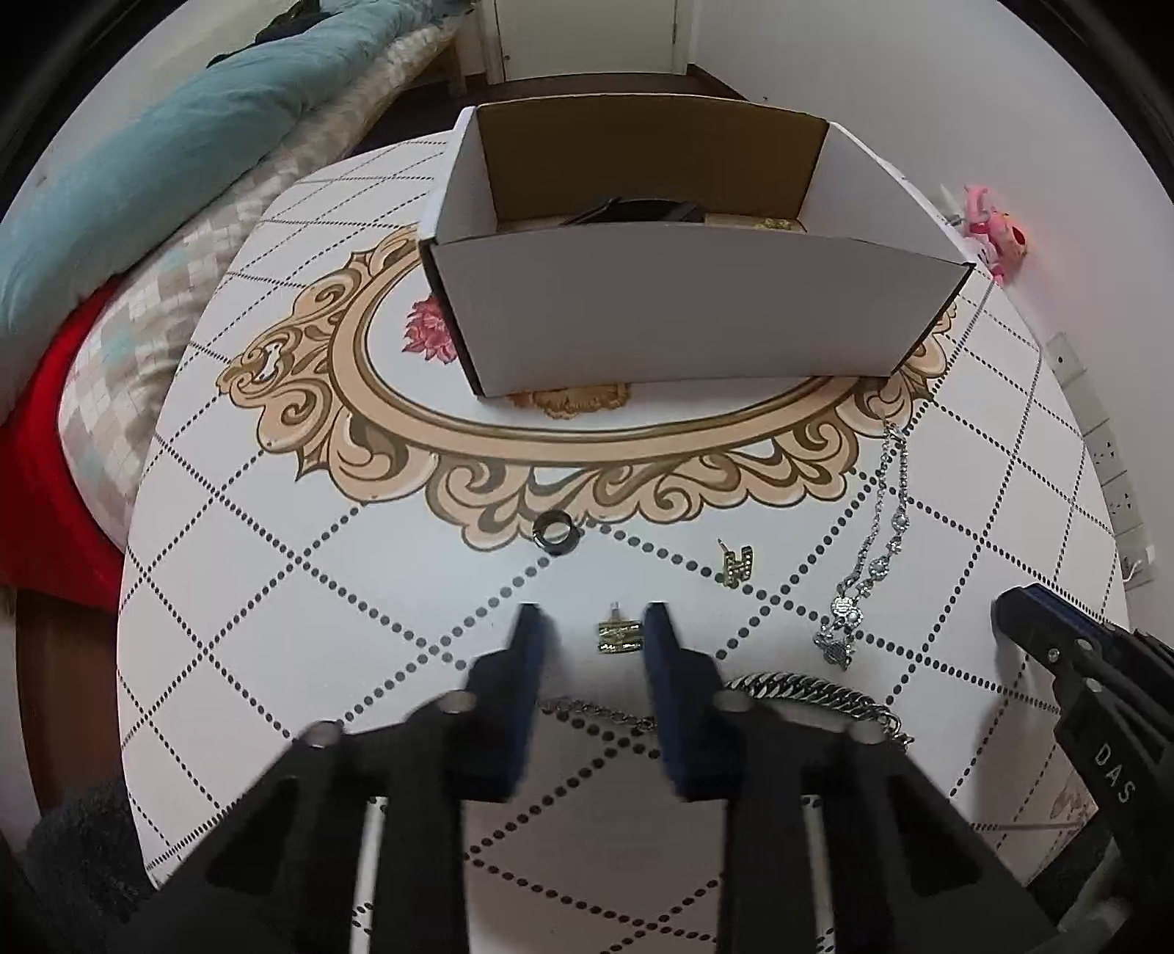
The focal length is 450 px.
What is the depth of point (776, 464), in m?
0.14
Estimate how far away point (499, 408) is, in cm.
15.3
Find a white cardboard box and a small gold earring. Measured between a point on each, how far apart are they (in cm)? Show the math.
White cardboard box: at (544, 303), depth ≈ 11.5 cm
Small gold earring: at (621, 634), depth ≈ 12.4 cm
Gap in the image plane ≈ 9.5 cm
Depth gap = 12.4 − 11.5 = 0.9 cm
Total distance = √(gap in the image plane² + depth gap²) = √(9.5² + 0.9²) = 9.5 cm
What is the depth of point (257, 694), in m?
0.11
